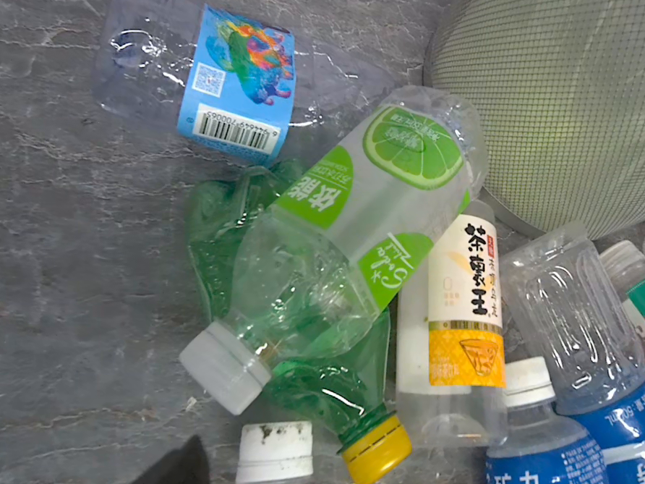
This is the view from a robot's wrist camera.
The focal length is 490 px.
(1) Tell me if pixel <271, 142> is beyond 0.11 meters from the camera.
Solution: yes
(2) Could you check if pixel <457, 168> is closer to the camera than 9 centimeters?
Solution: no
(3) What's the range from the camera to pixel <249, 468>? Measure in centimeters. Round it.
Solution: 22
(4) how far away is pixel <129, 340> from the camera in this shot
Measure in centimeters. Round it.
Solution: 26
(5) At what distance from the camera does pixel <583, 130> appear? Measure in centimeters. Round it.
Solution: 23
